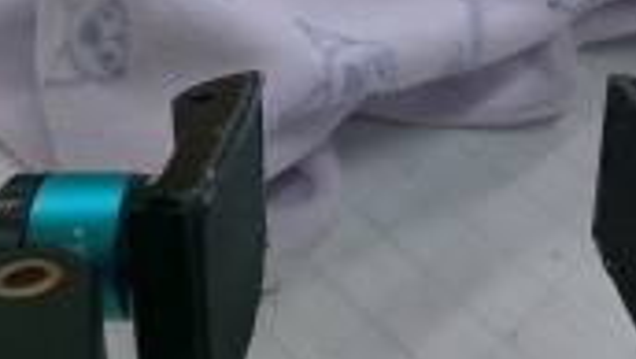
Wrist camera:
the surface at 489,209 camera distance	0.208 m
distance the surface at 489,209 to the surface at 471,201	0.005 m
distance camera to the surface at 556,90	0.224 m
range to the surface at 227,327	0.083 m
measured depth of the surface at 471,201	0.209 m
